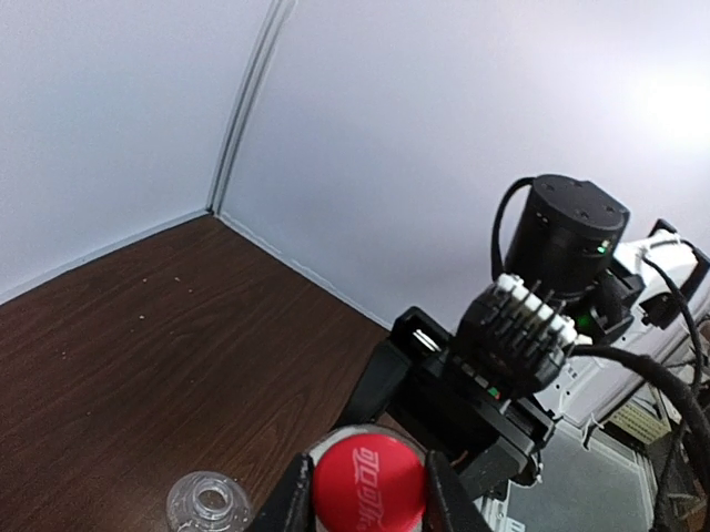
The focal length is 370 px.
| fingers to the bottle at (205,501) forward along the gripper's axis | 6.2cm |
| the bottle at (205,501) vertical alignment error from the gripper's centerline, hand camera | 13.8cm down |
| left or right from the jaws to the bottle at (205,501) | left |
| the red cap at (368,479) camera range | 8.1cm |
